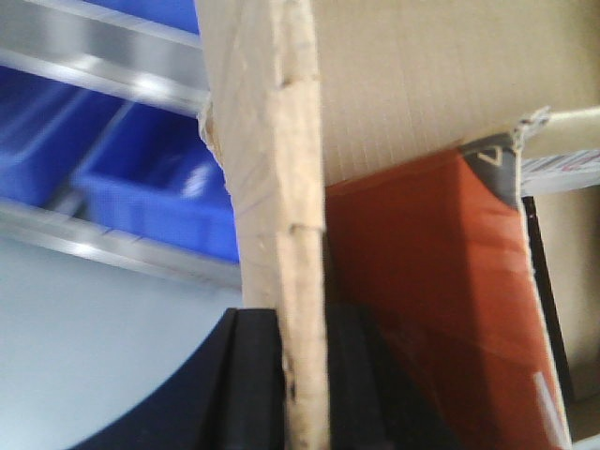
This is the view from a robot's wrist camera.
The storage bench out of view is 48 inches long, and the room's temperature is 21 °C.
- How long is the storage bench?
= The storage bench is 48 inches long.
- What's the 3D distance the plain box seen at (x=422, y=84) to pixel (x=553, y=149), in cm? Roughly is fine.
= 17
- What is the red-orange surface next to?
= It is next to the tan cardboard edge that runs down the middle of the photo.
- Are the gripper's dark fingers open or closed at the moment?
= They look nearly closed.
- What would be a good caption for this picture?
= A close-up of worn cardboard edges and a red-orange panel, with blurry blue bins in the background.
